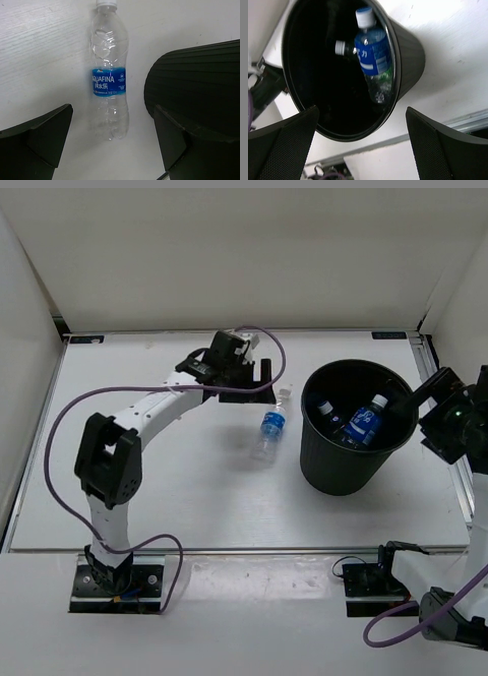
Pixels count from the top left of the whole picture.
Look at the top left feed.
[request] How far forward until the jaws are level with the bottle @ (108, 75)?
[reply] 80 mm
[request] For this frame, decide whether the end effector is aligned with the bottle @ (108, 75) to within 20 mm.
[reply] nope
